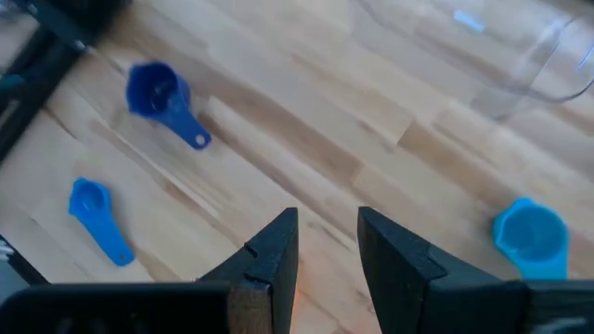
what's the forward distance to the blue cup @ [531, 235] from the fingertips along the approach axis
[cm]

18.9

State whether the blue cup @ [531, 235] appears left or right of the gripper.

right

